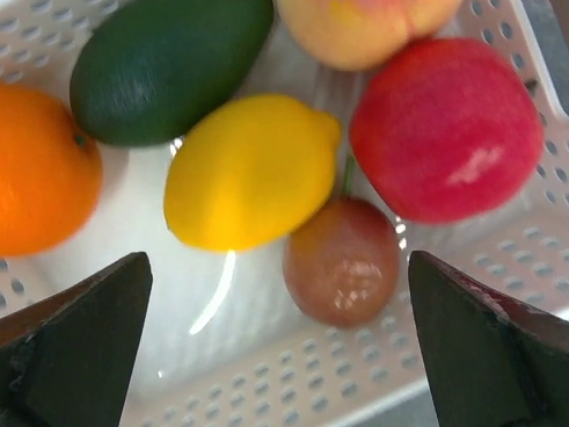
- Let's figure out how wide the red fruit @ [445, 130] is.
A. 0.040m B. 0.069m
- B. 0.069m
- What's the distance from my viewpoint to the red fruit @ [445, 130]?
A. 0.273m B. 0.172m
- B. 0.172m
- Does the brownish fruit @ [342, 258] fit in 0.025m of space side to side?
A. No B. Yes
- A. No
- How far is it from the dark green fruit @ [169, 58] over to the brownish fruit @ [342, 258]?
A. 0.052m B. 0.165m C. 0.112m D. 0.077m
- C. 0.112m
